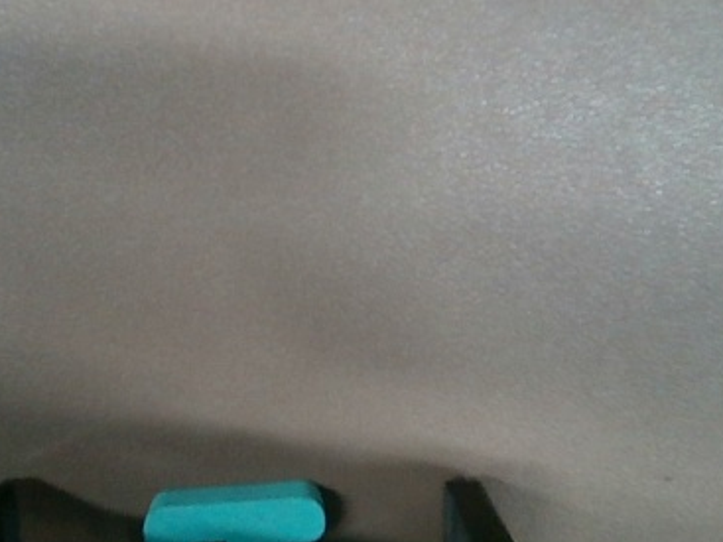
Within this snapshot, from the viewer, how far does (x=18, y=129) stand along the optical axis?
132 mm

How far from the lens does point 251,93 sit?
13.5 cm

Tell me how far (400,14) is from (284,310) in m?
0.06

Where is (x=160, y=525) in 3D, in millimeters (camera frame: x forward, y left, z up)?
(141, 38, -47)

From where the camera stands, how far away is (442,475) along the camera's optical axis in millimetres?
152

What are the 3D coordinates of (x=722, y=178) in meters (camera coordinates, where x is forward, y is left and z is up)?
(0.146, -0.066, 0.017)

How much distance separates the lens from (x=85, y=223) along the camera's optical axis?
0.14 m

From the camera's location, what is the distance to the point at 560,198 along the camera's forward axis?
0.14 meters

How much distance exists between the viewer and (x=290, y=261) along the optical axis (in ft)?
0.46

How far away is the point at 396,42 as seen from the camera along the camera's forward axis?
135mm

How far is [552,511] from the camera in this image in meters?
0.16

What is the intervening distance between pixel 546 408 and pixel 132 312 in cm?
8.1

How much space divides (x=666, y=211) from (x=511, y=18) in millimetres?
46

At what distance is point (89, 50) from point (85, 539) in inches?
3.72

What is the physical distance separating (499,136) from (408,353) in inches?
1.71

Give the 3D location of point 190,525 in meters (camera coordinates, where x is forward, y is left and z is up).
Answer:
(0.142, 0.032, -0.047)

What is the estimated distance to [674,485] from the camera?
0.514 feet

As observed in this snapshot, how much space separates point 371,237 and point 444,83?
31 mm
